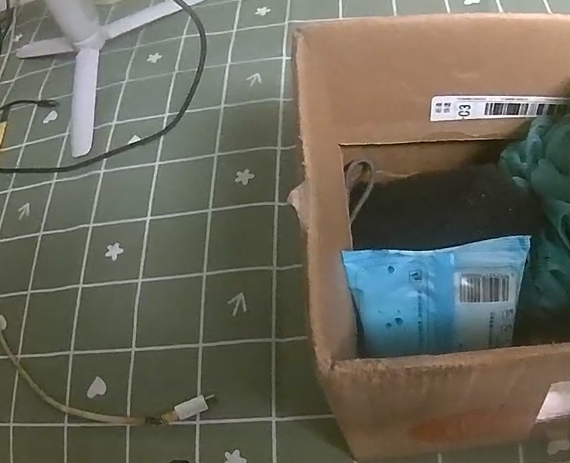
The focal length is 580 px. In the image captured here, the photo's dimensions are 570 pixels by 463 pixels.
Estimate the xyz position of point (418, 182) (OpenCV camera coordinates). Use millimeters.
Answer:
(71, -28, 304)

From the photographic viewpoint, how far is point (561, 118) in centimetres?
27.3

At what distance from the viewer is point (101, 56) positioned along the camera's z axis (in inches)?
20.91

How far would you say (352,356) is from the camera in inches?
9.41

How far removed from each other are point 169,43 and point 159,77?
4.5 cm

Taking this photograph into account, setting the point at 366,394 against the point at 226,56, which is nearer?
the point at 366,394

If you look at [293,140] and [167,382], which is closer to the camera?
[167,382]

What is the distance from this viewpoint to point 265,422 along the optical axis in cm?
33.0

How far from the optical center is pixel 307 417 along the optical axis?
0.33 m

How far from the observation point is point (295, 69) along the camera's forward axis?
238 mm

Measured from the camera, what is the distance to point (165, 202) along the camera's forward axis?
424 millimetres

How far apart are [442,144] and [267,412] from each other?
0.610 feet

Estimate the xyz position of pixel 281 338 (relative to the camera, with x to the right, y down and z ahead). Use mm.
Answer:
(-3, 66, 355)

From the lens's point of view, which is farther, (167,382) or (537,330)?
(167,382)

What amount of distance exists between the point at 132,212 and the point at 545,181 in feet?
0.97

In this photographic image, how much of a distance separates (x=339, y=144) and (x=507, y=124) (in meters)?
0.09

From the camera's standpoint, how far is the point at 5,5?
638 millimetres

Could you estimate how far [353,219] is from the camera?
31.3 centimetres

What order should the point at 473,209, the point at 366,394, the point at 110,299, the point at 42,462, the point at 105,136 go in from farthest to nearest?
the point at 105,136
the point at 110,299
the point at 42,462
the point at 473,209
the point at 366,394

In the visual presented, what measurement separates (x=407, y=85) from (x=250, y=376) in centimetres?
19.4

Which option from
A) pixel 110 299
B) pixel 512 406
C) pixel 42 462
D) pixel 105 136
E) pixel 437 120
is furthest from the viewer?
pixel 105 136

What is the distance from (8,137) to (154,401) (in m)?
0.31

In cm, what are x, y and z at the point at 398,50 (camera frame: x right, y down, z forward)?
(5.0, -8.7, 26.0)
